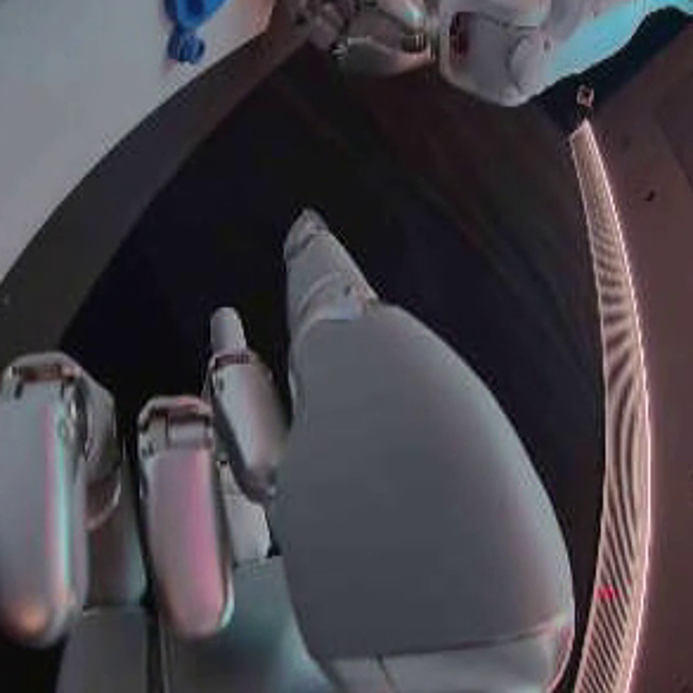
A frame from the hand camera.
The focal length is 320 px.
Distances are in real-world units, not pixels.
Prompt: Calculate the distance from the spot at (152, 173) to the spot at (389, 176).
Response: 76.5 centimeters

Prompt: Could you estimate how far the spot at (389, 176) is from the camera?
Response: 89.3 centimeters

Prompt: The spot at (393, 95) — depth?
Response: 106.3 centimeters

Prompt: please estimate depth for the spot at (374, 204)
Response: 82.6 centimeters

Prompt: Work out how far the spot at (55, 311) is from the camera's viewpoint.
Response: 18.1 centimeters

Prompt: What's the camera's distance to the spot at (95, 135)?
Response: 14.1 centimeters

